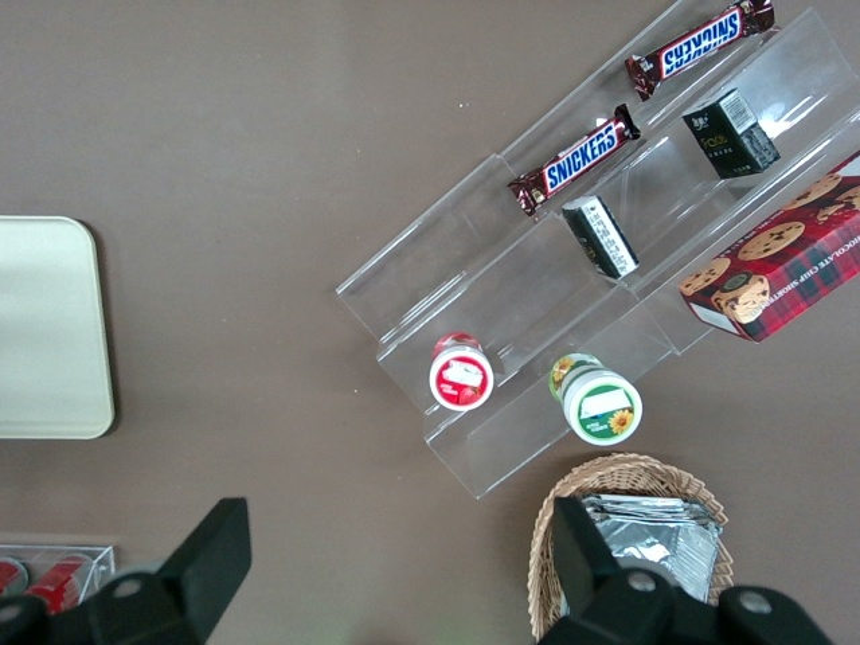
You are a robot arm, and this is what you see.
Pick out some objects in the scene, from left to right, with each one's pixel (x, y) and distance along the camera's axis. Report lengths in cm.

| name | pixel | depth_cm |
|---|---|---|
| clear plastic bin | [450, 242] | 58.7 |
| white tub with red lid | [461, 378] | 39.9 |
| clear acrylic display stand | [473, 262] | 59.2 |
| clear plastic bin | [484, 445] | 59.3 |
| chocolate bar | [532, 190] | 51.6 |
| clear plastic bin | [543, 281] | 59.9 |
| chocolate bar | [589, 218] | 42.5 |
| white tub with green lid | [601, 406] | 37.2 |
| wicker basket | [616, 473] | 61.9 |
| silver foil package | [680, 536] | 57.9 |

